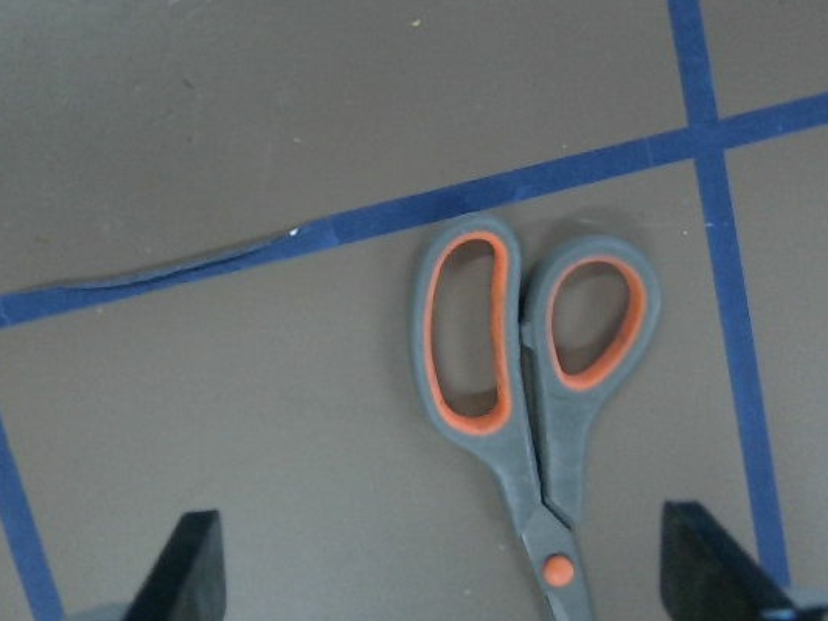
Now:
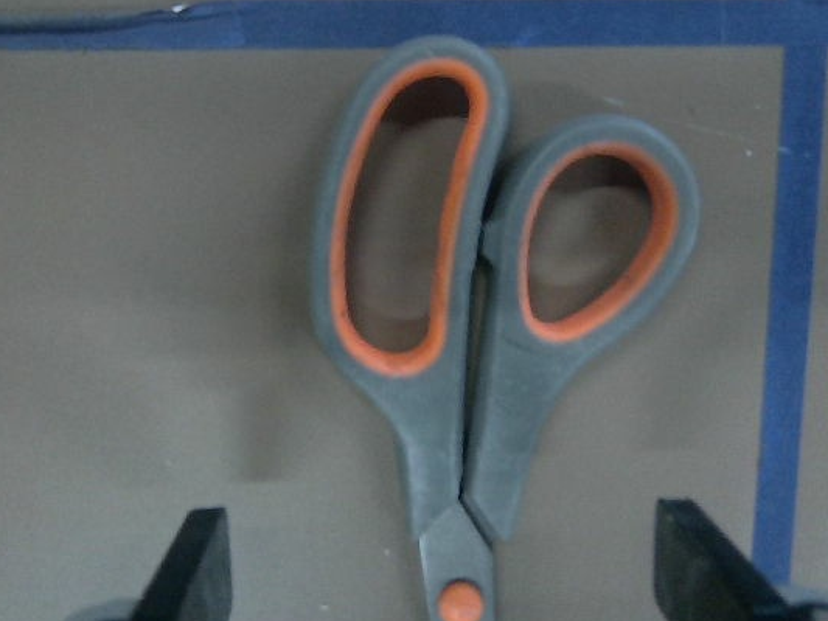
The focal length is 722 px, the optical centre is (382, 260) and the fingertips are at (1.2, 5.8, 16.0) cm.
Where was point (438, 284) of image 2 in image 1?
[499, 370]
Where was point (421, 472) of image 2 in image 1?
[514, 491]
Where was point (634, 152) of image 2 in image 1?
[608, 259]
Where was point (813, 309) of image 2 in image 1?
[752, 324]
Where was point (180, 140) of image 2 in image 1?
[310, 313]
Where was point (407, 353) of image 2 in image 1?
[488, 416]
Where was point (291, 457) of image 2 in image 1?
[423, 498]
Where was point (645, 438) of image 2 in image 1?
[658, 438]
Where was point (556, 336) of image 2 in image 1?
[583, 385]
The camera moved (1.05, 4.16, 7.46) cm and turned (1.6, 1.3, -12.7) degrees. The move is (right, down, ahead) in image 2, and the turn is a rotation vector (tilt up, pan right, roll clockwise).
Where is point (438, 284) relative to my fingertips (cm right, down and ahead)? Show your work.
Match in image 1: (499, 370)
Lens distortion: small
Corrected for the turn = (499, 370) rotated by (-1.6, -1.3, 12.7) degrees = (454, 412)
Parallax in y = 412 - 284 = 128 px
Pixels from centre = 412 - 260 = 152 px
Depth = (focal length * move down - pixels from centre * move ahead) / parallax = (722 * 4.16 - 152 * 7.46) / 128 = (3003.52 - 1133.92) / 128 = 1869.6 / 128 = 14.6 cm
Right of the camera = (x - centre x) * depth / focal length = (438 - 382) * 14.6 / 722 = 1.1 cm
Down from the camera = (y - centre y) * depth / focal length = (284 - 260) * 14.6 / 722 = 0.5 cm
From the fingertips = (right, down, depth) - fingertips = (1.1, 0.5, 14.6) - (1.2, 5.8, 16.0) = (-0.1, -5.3, -1.4) cm
Between the fingers? no
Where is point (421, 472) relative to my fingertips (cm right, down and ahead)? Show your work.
Match in image 1: (514, 491)
Lens distortion: small
Corrected for the turn = (514, 491) rotated by (-1.6, -1.3, 12.7) degrees = (442, 534)
Parallax in y = 534 - 472 = 62 px
Pixels from centre = 534 - 260 = 274 px
Depth = (focal length * move down - pixels from centre * move ahead) / parallax = (722 * 4.16 - 274 * 7.46) / 62 = (3003.52 - 2044.04) / 62 = 959.48 / 62 = 15.5 cm
Right of the camera = (x - centre x) * depth / focal length = (421 - 382) * 15.5 / 722 = 0.8 cm
Down from the camera = (y - centre y) * depth / focal length = (472 - 260) * 15.5 / 722 = 4.6 cm
From the fingertips = (right, down, depth) - fingertips = (0.8, 4.6, 15.5) - (1.2, 5.8, 16.0) = (-0.4, -1.2, -0.5) cm
Between the fingers? maybe
